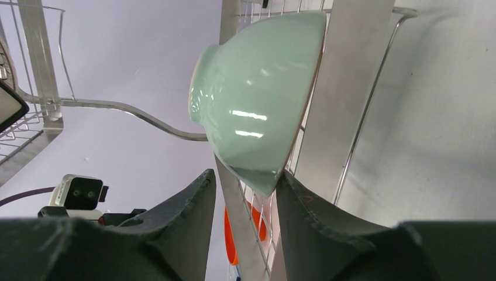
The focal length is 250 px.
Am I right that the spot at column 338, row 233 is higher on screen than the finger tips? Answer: No.
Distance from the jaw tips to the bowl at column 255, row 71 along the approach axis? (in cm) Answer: About 2 cm.
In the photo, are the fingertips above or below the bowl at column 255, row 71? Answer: Below.
